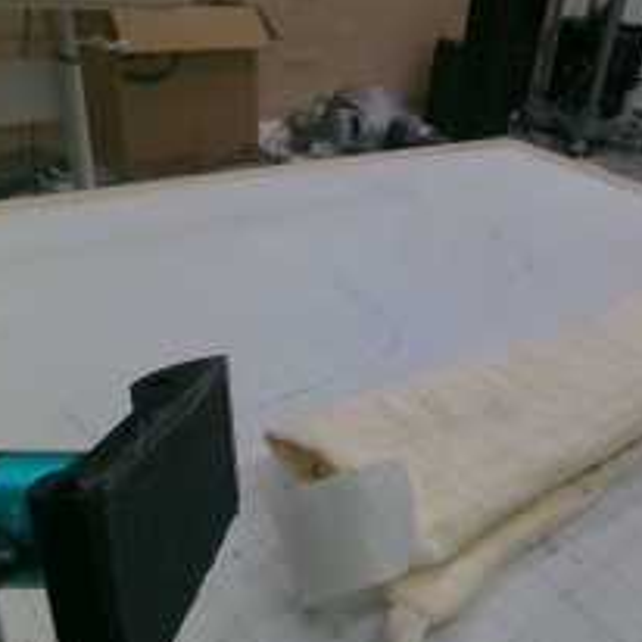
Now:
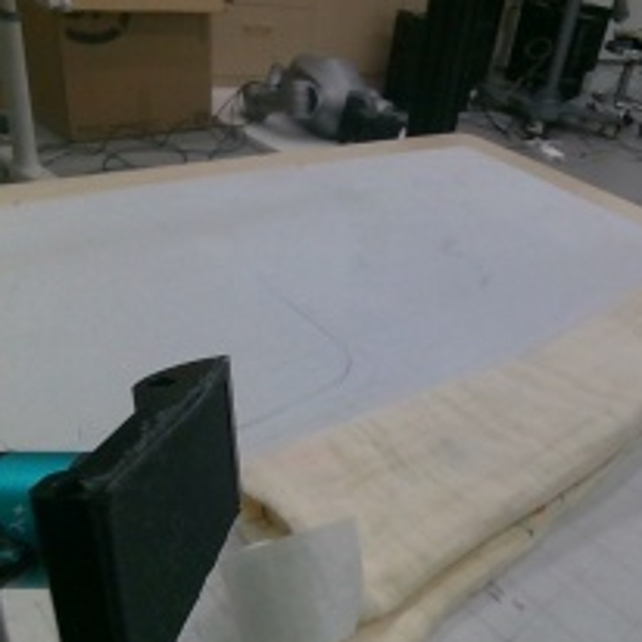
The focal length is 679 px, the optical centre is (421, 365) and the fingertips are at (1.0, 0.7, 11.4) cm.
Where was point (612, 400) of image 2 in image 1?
out of view
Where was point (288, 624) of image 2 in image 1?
[339, 560]
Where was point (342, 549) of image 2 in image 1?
[392, 486]
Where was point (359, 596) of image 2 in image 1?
[411, 538]
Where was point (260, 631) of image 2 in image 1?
[311, 570]
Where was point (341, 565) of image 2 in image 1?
[392, 502]
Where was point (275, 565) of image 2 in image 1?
[326, 502]
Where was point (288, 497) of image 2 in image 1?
[338, 445]
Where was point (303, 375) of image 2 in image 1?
[351, 349]
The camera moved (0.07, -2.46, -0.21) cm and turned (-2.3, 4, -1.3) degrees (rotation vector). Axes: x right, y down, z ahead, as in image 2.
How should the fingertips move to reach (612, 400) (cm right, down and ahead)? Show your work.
Match in image 1: out of view, so can't triangulate
Depth ~ 28.2 cm
Right of the camera = (x - centre x) * depth / focal length = (612 - 421) * 28.2 / 679 = 7.9 cm
Down from the camera = (y - centre y) * depth / focal length = (400 - 365) * 28.2 / 679 = 1.5 cm
From the fingertips = (right, down, depth) - fingertips = (7.9, 1.5, 28.2) - (1.0, 0.7, 11.4) = (6.9, 0.8, 16.8) cm
Between the fingers? no
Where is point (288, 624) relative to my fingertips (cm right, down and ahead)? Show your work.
Match in image 1: (339, 560)
Lens distortion: small
With the camera's turn undone = (339, 560) rotated by (2.3, -4, 1.3) degrees = (287, 530)
Parallax in y = 530 - 624 = -94 px
Pixels from centre = 530 - 365 = 165 px
Depth = (focal length * move down - pixels from centre * move ahead) / parallax = (679 * (-2.46) - 165 * (-0.21)) / (-94) = (-1670.34 - (-34.65)) / (-94) = -1635.69 / (-94) = 17.4 cm
Right of the camera = (x - centre x) * depth / focal length = (288 - 421) * 17.4 / 679 = -3.4 cm
Down from the camera = (y - centre y) * depth / focal length = (624 - 365) * 17.4 / 679 = 6.6 cm
From the fingertips = (right, down, depth) - fingertips = (-3.4, 6.6, 17.4) - (1.0, 0.7, 11.4) = (-4.4, 5.9, 6.0) cm
Between the fingers? no
